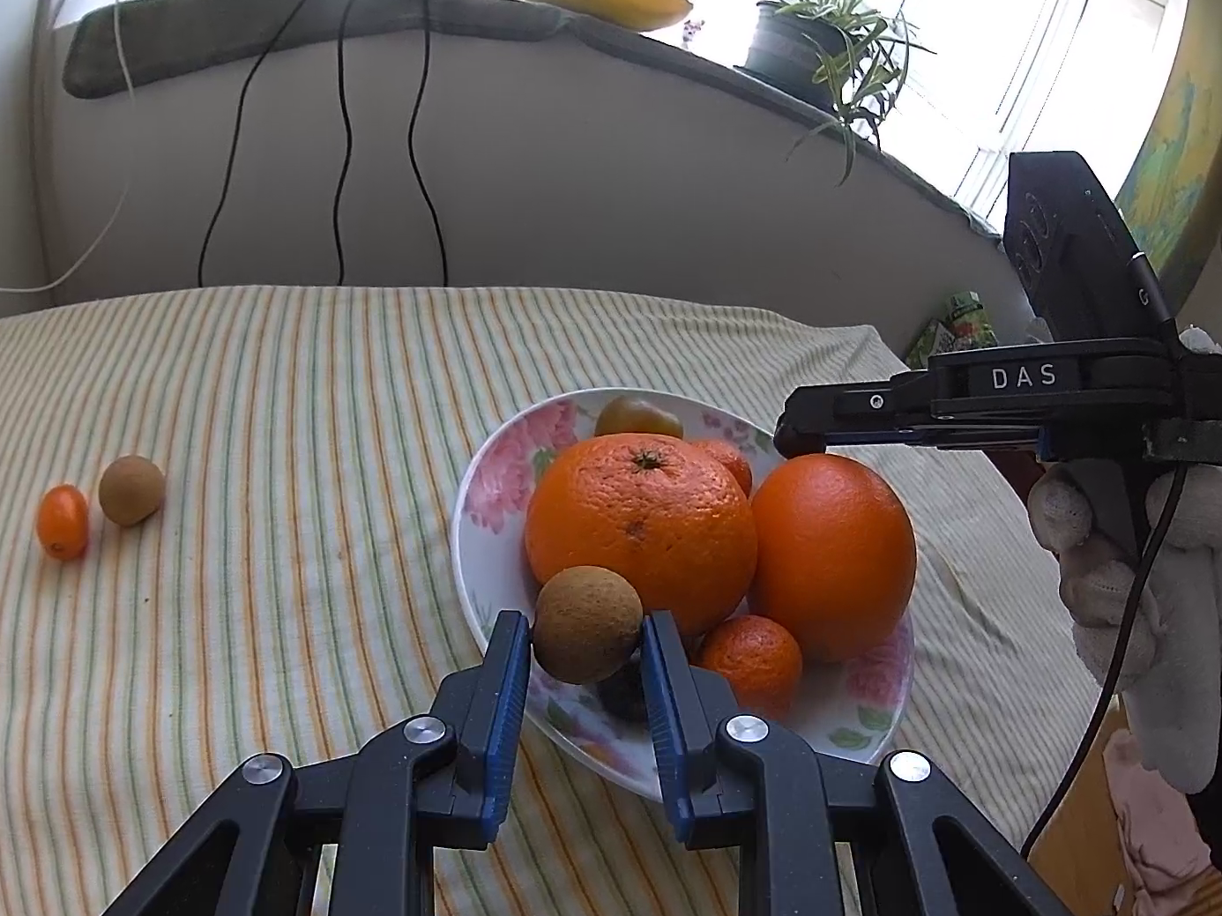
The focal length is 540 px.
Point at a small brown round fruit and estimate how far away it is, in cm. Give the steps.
Position in the image: (586, 623)
Endpoints: (581, 684), (594, 566)
Size in the image = √((594 - 581)² + (684 - 566)²) = 119 px
True size ≈ 2.7 cm
Depth = focal length × true size / size in the image = 540 × 2.7 / 119 = 12.3 cm
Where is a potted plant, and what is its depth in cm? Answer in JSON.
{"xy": [817, 50], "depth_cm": 33.8}
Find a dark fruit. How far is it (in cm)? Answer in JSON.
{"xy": [622, 695], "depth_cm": 14.0}
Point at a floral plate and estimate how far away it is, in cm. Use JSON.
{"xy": [500, 492], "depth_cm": 18.1}
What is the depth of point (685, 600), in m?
0.14
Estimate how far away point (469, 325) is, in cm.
28.8
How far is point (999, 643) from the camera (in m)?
0.24
